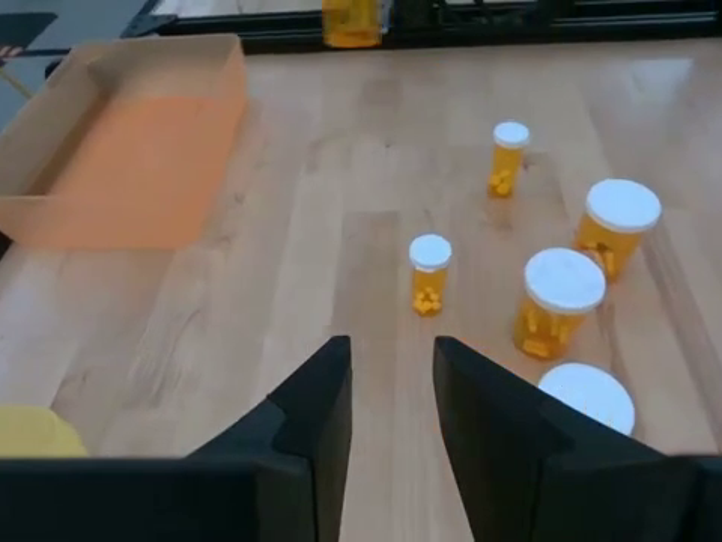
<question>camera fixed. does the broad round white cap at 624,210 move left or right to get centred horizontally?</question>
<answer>Left.</answer>
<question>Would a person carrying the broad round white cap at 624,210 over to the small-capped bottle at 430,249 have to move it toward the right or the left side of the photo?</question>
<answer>Left.</answer>
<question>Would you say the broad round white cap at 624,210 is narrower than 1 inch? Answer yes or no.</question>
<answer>No.</answer>
